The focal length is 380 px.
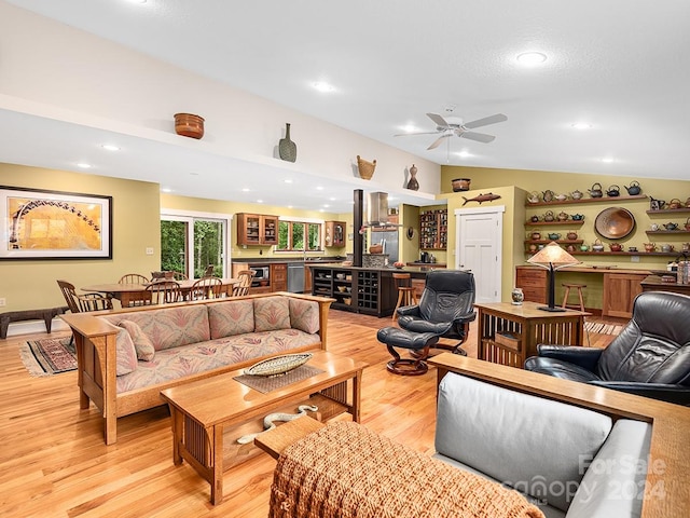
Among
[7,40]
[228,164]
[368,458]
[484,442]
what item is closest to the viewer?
[368,458]

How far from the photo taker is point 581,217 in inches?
296

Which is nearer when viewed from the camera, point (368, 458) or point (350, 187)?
point (368, 458)

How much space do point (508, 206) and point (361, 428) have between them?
738 centimetres

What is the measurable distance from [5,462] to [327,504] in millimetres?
2508

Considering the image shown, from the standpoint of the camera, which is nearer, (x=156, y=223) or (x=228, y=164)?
(x=228, y=164)

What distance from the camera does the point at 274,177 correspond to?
5785mm

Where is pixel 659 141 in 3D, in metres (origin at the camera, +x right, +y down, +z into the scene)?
(3.50, -1.30, 4.21)

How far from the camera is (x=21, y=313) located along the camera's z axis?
5.10 meters

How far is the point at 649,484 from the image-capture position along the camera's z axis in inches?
34.7

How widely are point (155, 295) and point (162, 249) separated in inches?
67.4

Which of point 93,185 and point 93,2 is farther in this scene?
point 93,185

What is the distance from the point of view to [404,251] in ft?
31.4

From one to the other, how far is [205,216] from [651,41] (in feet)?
27.4

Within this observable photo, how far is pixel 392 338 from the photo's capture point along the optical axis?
3.80 metres

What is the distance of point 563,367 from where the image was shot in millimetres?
2592

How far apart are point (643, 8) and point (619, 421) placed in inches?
84.3

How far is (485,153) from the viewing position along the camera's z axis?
659cm

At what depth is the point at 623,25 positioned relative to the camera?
2.20 metres

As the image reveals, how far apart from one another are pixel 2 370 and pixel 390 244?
306 inches

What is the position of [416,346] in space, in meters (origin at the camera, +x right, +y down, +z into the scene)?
(0.69, 0.85, 3.66)

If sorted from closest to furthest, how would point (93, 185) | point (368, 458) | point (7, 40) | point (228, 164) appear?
point (368, 458)
point (7, 40)
point (228, 164)
point (93, 185)

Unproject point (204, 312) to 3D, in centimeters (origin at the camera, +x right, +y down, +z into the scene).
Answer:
(-132, 50, 355)
